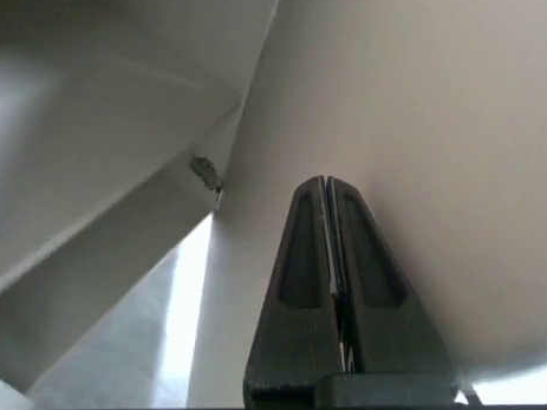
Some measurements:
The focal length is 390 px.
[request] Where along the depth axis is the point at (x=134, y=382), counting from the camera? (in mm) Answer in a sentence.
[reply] From the viewpoint of this photo, the point at (x=134, y=382) is 688 millimeters away.
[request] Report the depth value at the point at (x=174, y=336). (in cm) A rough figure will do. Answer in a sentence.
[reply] The camera is separated from the point at (x=174, y=336) by 75 centimeters.
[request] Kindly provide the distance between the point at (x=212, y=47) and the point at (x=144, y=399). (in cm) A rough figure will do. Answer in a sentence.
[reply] The actual distance between the point at (x=212, y=47) and the point at (x=144, y=399) is close to 58 centimeters.
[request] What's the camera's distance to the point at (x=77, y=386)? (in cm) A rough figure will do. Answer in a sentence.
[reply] In this image, the depth of the point at (x=77, y=386) is roughly 67 centimeters.
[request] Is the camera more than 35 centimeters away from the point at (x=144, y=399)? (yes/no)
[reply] Yes.
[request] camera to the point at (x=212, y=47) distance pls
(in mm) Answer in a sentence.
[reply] The point at (x=212, y=47) appears at a camera distance of 485 millimeters.
